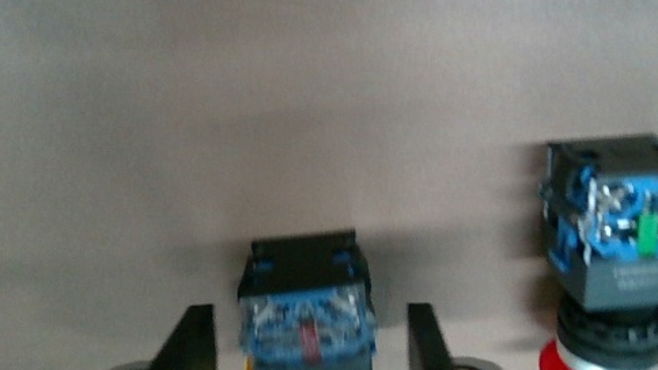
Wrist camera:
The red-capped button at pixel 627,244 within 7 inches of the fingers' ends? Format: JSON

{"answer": true}

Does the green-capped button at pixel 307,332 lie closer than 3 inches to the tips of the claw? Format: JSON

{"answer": true}

